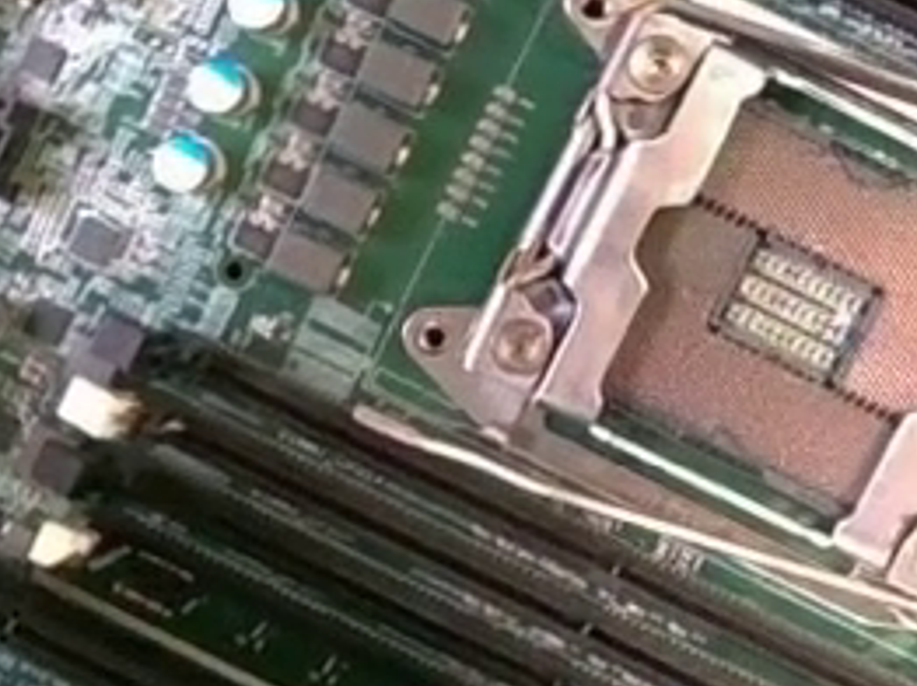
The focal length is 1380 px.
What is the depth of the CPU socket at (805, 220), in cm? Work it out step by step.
True size ≈ 7.3 cm
Opposite edges: (693, 520), (866, 58)
Apparent size = √((866 - 693)² + (520 - 58)²) = 493 px
Distance from the camera = focal length × true size / apparent size = 1380 × 7.3 / 493 = 20.4 cm
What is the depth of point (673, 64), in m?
0.20
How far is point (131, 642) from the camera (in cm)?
21.3
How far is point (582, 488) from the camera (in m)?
0.21
